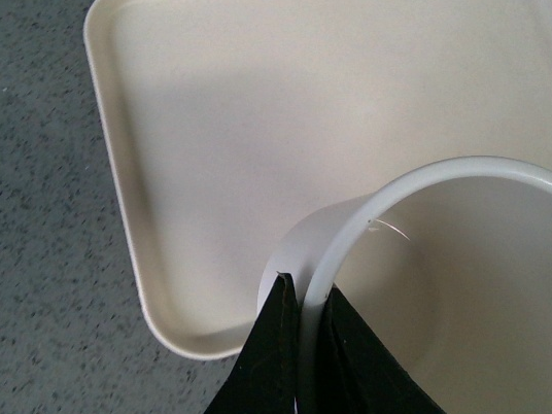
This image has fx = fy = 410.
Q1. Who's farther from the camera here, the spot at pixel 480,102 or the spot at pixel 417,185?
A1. spot at pixel 480,102

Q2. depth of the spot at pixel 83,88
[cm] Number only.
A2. 23.3

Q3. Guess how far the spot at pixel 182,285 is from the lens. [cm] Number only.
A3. 21.8

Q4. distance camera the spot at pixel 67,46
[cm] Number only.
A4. 23.6

